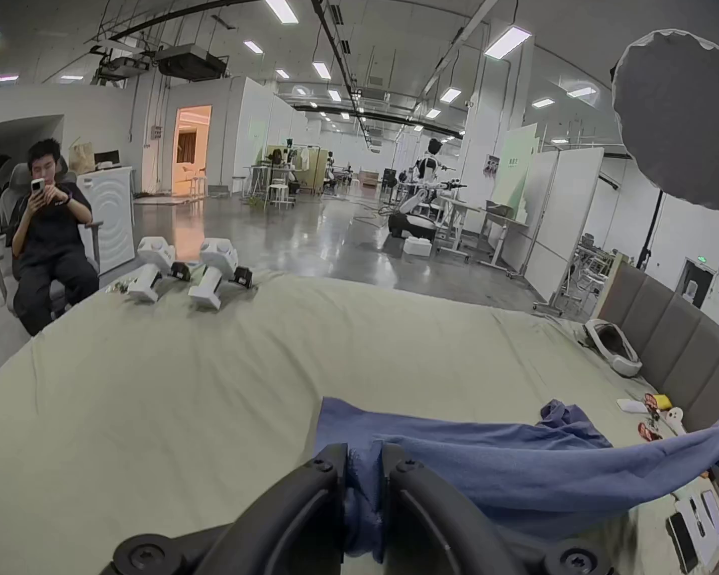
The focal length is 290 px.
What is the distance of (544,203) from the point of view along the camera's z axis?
9.883ft

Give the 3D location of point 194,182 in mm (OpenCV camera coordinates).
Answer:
(-3892, -2608, 5849)

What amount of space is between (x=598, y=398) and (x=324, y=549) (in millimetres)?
877

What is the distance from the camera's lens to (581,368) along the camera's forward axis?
700 millimetres

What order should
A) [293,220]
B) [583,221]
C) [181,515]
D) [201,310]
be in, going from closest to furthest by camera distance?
[181,515] < [201,310] < [583,221] < [293,220]

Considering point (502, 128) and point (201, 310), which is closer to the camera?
point (201, 310)

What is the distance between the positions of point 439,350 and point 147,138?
7.716 meters

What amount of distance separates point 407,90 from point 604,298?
287.06 inches

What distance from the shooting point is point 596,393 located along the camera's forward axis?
1.933ft

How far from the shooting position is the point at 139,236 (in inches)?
115.97

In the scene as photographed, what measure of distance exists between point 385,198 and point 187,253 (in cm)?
456.0

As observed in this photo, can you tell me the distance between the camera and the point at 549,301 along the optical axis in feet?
8.385

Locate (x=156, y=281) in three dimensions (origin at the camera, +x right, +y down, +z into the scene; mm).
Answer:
(-626, -38, 744)

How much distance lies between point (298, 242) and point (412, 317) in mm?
2758

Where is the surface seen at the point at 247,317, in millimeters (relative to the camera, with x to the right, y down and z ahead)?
(-286, 72, 690)

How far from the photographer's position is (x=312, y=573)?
5.3 cm

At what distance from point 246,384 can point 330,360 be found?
7.31 inches

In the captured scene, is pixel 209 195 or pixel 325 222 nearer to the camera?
pixel 325 222

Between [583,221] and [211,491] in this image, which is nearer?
[211,491]

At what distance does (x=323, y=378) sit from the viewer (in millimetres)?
528

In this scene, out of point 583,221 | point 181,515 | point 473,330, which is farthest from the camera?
point 583,221

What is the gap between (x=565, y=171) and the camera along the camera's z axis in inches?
101.11

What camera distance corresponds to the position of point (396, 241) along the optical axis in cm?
399.4
